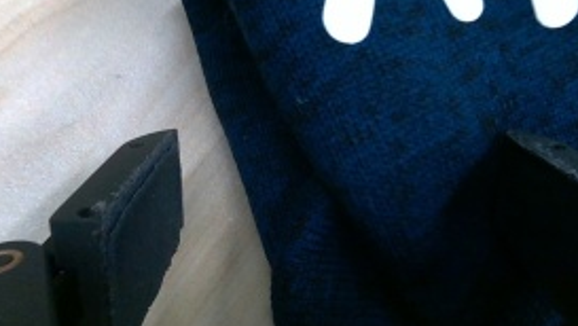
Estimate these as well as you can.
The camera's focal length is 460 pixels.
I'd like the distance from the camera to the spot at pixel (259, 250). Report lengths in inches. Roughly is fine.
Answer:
5 inches
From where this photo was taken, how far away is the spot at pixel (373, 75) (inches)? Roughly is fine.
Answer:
3 inches
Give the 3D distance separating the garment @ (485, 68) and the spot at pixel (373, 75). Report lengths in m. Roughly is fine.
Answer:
0.03 metres
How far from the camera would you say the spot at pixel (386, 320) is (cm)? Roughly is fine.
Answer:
9 centimetres
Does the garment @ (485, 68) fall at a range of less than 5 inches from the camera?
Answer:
Yep
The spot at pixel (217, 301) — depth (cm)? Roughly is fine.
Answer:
11 centimetres
